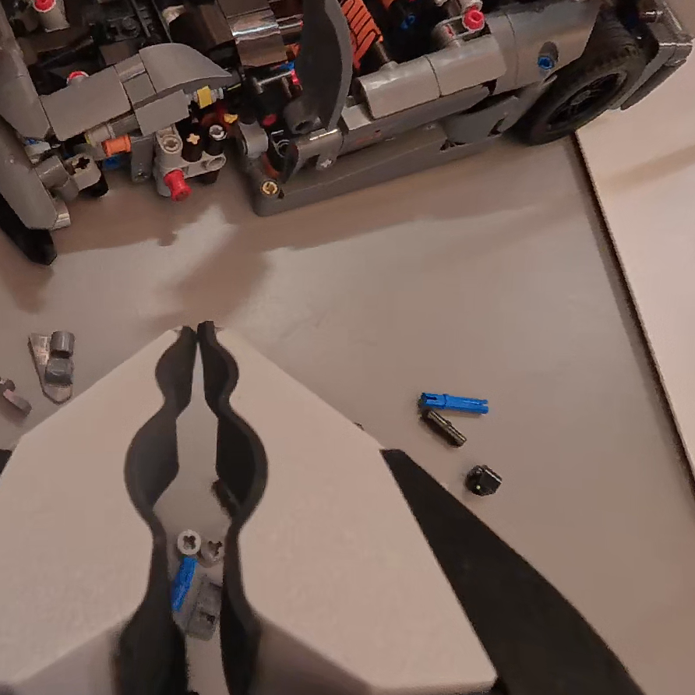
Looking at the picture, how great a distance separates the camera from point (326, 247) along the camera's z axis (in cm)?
24.0

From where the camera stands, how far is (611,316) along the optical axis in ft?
0.895

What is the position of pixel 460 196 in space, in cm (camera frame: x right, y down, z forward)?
(3.9, -5.7, 26.9)

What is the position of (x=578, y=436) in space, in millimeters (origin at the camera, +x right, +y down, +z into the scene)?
(77, 34, 249)

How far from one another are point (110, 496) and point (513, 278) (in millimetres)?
210

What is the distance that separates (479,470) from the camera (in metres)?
0.223

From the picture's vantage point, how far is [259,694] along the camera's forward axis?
0.072 metres

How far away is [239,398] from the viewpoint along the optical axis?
10.4cm

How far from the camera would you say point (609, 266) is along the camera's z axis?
282mm

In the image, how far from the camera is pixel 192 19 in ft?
0.656

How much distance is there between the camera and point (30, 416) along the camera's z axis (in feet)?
0.592

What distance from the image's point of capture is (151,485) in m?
0.096

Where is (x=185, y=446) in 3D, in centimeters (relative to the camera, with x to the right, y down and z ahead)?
(-5.4, 3.3, 19.6)
